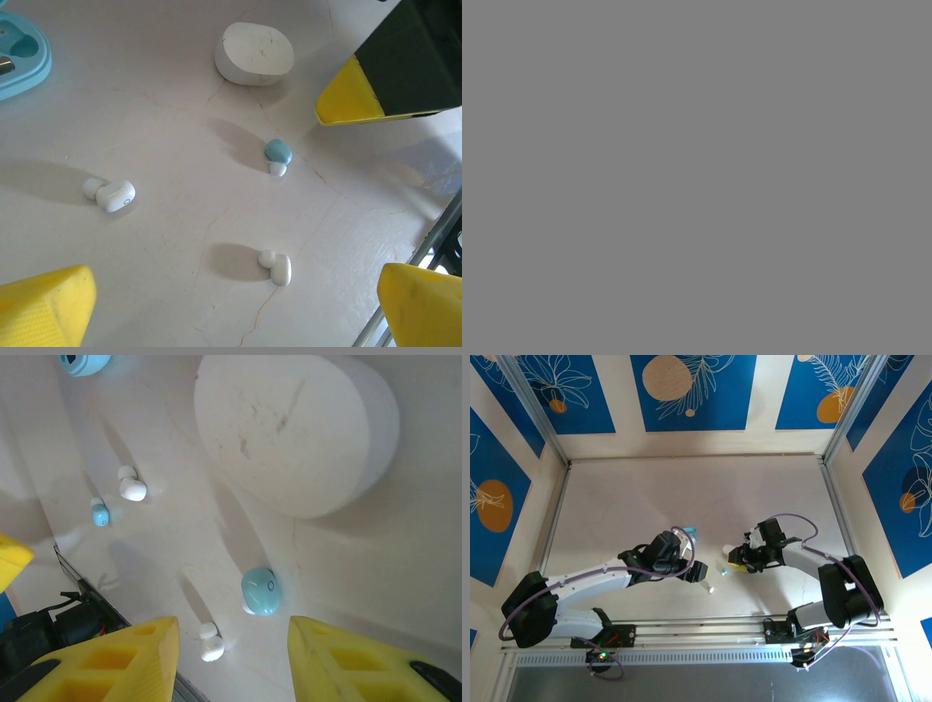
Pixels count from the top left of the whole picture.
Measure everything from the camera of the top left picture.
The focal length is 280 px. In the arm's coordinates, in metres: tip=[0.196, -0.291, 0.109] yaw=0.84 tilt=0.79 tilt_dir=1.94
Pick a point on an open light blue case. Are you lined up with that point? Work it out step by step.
Open light blue case: at (18, 54)
Where the gripper would land, going straight down: (173, 261)
Gap right in the image ≈ -0.091 m
Gap up in the image ≈ 0.109 m
Image right, in the arm's axes = (cos(yaw), sin(yaw)) = (cos(0.84), sin(0.84)) = (0.667, 0.745)
Image up, in the arm's axes = (-sin(yaw), cos(yaw)) = (-0.745, 0.667)
Move = gap right × image right + gap up × image up = -0.091 × (0.667, 0.745) + 0.109 × (-0.745, 0.667) = (-0.142, 0.005) m
Target = tip + move = (0.196, -0.291) + (-0.142, 0.005) = (0.054, -0.286) m
Length of the move = √((-0.142)² + 0.005²) = 0.142 m
Lined up (within 0.02 m)? 0.142 ≥ 0.02, so no
